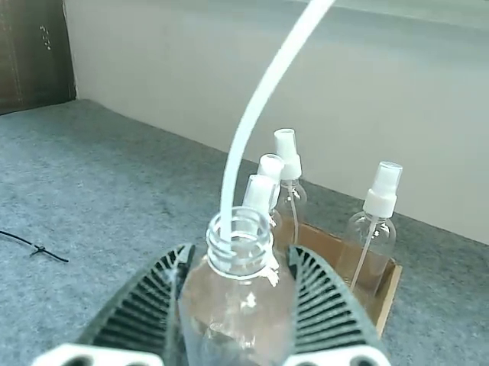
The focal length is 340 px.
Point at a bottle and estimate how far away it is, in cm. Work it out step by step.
Pixel: (369, 238)
Opposite edges: (347, 225), (394, 241)
Span in the image = √((394 - 347)² + (241 - 225)²) = 50 px
Actual span ≈ 4.0 cm
Distance = focal length × actual span / span in the image = 340 × 4.0 / 50 = 27.2 cm
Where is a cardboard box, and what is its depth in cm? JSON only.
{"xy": [328, 245], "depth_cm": 35.4}
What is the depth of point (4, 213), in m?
0.388
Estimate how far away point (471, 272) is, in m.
0.386
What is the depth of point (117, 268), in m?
0.336
